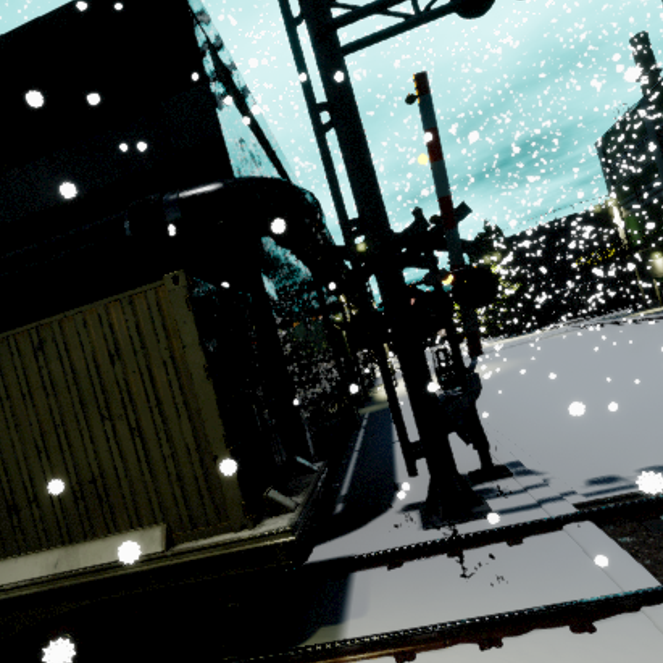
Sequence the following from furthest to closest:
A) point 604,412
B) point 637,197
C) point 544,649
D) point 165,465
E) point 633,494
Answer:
point 637,197, point 604,412, point 633,494, point 165,465, point 544,649

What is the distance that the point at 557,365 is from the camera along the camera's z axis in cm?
2654

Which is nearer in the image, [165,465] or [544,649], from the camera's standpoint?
[544,649]

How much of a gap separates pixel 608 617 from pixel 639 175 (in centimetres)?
4625

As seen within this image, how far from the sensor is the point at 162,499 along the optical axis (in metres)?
5.05

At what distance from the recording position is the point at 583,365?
2407 centimetres

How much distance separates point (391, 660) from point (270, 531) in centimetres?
164

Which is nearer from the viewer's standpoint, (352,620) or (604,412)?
(352,620)

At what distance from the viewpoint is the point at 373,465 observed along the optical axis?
1317 cm

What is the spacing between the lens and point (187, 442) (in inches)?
198

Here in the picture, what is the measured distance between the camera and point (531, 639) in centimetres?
453

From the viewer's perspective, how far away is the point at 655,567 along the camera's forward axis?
549 centimetres

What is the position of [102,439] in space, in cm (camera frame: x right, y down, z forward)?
(-244, 116, 515)

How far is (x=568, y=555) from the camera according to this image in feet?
19.6

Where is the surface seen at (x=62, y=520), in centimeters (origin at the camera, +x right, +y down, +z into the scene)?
(-292, 205, 514)

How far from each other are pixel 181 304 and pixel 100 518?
2459 millimetres

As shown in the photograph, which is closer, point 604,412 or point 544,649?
point 544,649

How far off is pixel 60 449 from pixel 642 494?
780 cm

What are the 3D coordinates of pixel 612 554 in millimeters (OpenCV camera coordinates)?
(2988, 2435, 5710)

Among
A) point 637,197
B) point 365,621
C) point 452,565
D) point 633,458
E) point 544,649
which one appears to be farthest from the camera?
point 637,197

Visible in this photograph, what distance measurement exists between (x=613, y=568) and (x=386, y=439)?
1112 cm

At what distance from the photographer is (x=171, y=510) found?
5050 millimetres

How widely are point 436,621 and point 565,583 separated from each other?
1.41 metres
